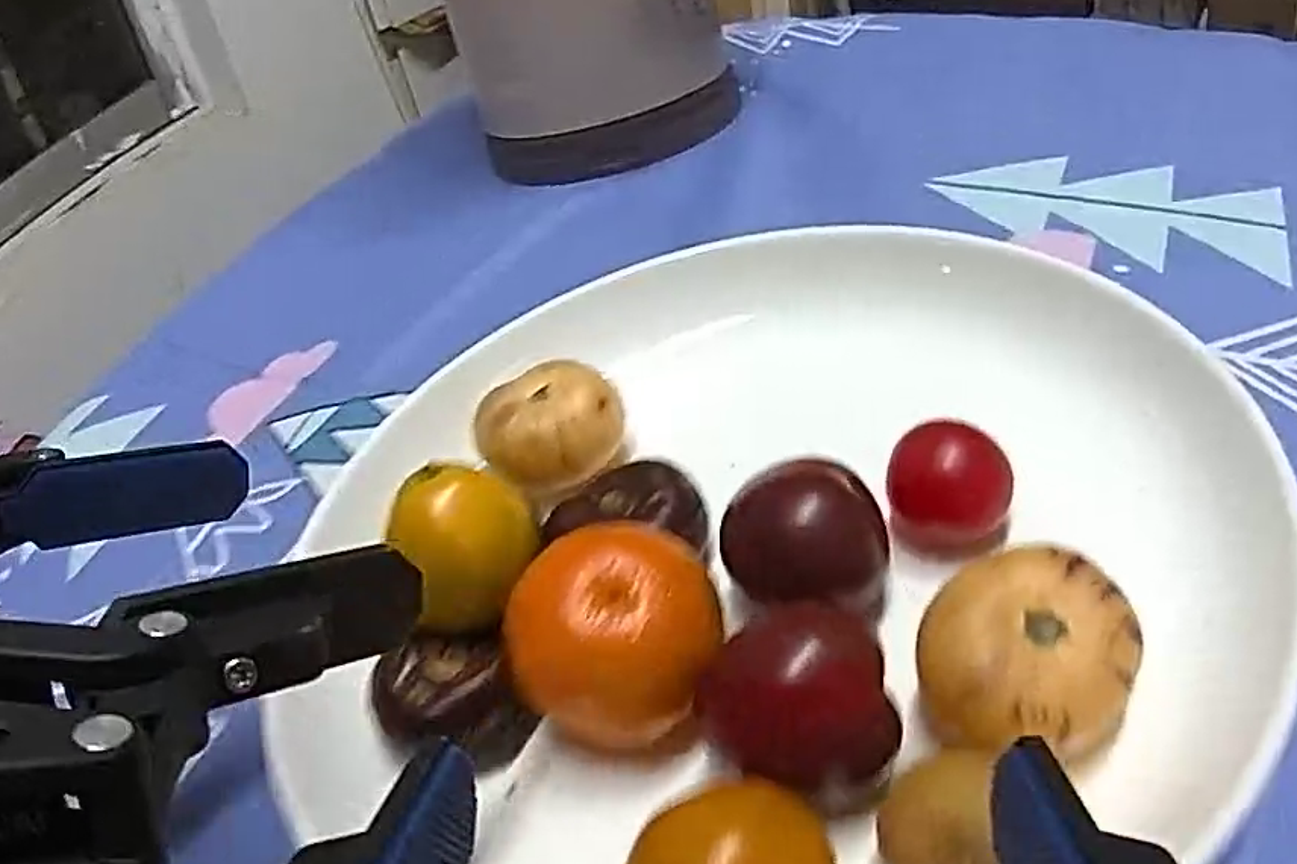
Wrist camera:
1. For the white plate at (1047, 311), the stationary target, which direction must the dark red plum at (803, 698) be moved horizontally in the image?
(a) right
(b) left
a
2. Suppose the fingers open to 6 cm. Is the dark red plum at (803, 698) too wide to slip between them?
(a) No
(b) Yes
a
3. The dark red plum at (803, 698) is the target. Does the white plate at (1047, 311) need to go farther from the camera or closer to it to reach it? Choose one.
(a) closer
(b) farther
a
4. Which horizontal direction does the yellow-orange fruit at (462, 544) take toward the dark red plum at (803, 698) in this image, right or left?
(a) left
(b) right
b
5. Picture-wise, does getting the dark red plum at (803, 698) to the white plate at (1047, 311) require moving it down or up?
(a) up
(b) down
a
